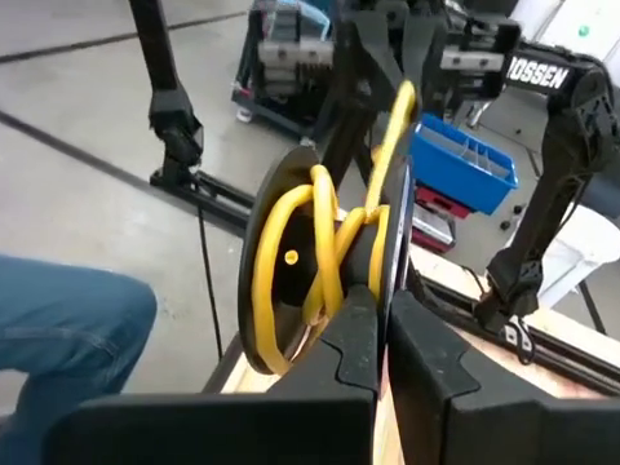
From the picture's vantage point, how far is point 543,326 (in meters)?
0.794

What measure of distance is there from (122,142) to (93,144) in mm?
128

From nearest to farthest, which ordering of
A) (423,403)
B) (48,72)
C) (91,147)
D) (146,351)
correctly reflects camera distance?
(423,403) < (146,351) < (91,147) < (48,72)

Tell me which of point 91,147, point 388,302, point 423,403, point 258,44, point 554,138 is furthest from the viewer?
point 91,147

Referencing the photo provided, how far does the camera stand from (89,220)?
5.488ft

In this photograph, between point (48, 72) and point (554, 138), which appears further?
point (48, 72)

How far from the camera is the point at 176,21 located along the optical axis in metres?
3.625

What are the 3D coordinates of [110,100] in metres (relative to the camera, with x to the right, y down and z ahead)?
(-1.087, -0.725, 2.372)

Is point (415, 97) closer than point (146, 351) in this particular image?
Yes

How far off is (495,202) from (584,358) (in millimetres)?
1394

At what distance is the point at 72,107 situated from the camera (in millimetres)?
2202

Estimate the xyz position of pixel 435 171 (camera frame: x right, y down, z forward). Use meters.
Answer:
(0.621, -0.301, 2.012)

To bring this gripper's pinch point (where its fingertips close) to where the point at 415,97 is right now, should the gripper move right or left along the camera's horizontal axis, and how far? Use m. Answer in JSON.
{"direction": "right", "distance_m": 0.039}

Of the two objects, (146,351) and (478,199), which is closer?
(146,351)

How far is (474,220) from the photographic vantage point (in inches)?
110.52

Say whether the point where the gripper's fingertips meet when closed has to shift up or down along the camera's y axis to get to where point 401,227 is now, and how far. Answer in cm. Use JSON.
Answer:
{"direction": "up", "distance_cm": 2.0}

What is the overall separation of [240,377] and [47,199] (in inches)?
59.83

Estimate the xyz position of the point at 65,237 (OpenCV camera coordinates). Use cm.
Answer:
(-87.9, 1.7, 157.2)

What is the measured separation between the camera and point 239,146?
2.433 m

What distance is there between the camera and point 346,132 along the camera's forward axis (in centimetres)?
58.4

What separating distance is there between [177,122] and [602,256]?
174.6 cm

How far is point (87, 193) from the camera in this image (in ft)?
5.828

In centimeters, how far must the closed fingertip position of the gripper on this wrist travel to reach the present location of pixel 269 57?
23.0

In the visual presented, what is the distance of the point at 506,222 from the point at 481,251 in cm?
54.6

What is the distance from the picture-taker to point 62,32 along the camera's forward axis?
2.783 meters

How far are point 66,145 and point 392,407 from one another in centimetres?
195.2

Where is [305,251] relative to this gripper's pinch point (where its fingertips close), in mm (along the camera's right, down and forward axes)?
(-20, -14, 18)
